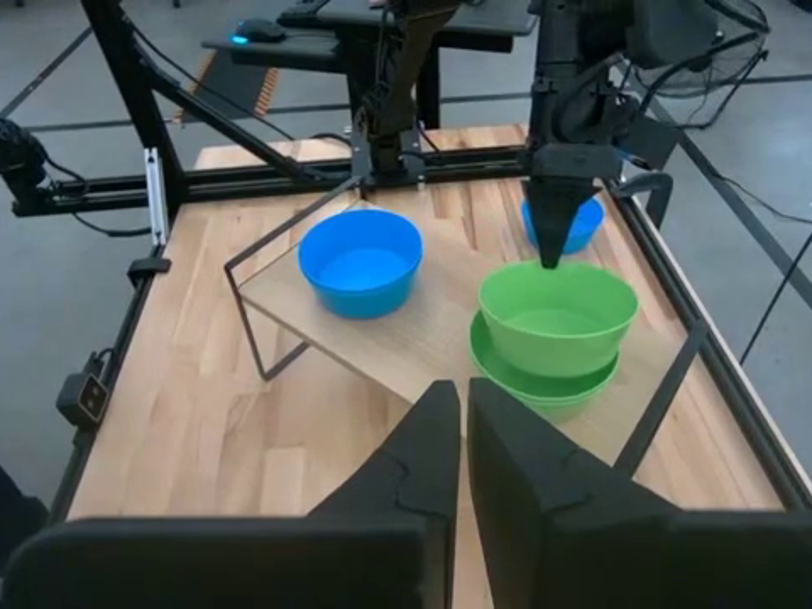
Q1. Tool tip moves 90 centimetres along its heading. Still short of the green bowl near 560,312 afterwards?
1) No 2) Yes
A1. 1)

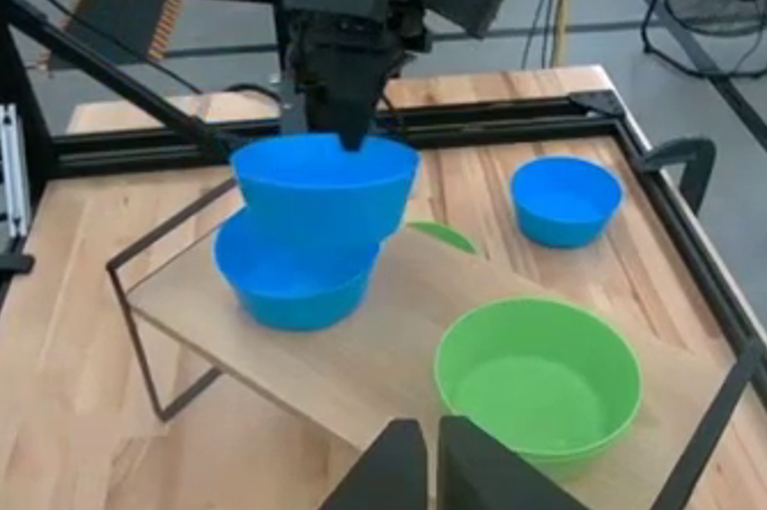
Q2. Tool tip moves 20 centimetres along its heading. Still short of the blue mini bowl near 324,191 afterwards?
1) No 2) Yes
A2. 2)

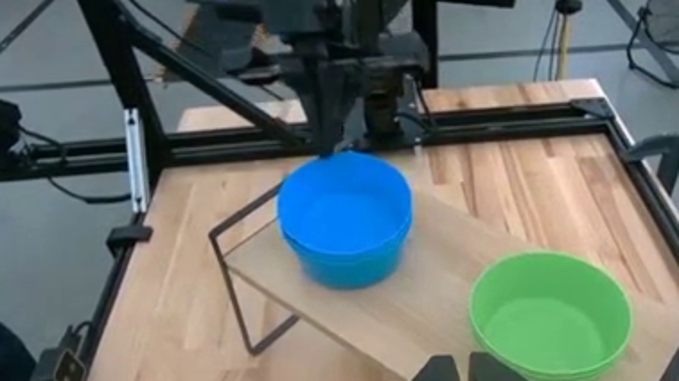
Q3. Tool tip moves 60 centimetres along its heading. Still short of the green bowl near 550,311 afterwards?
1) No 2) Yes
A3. 1)

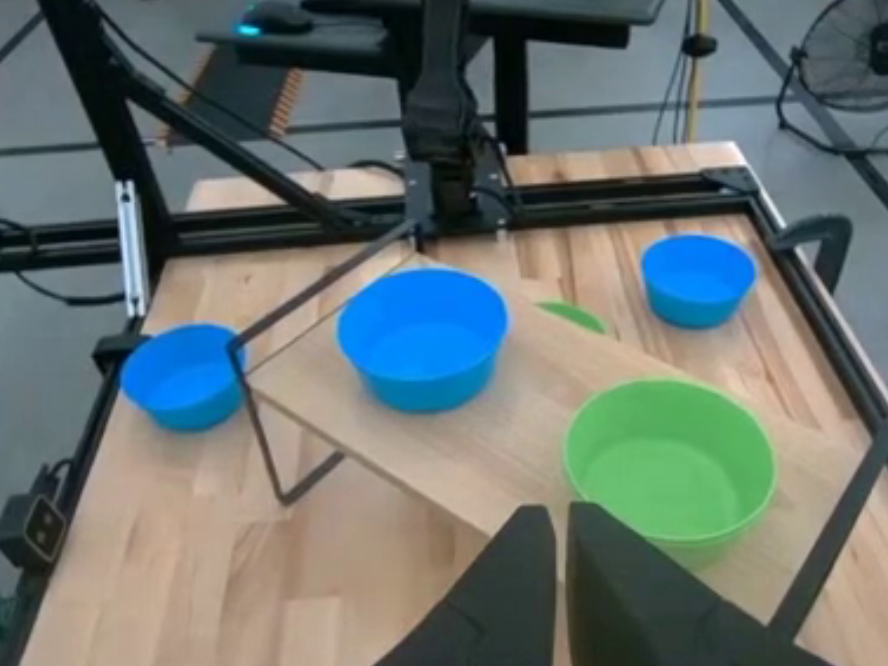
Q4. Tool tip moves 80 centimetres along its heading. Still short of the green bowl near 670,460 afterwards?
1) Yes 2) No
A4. 2)

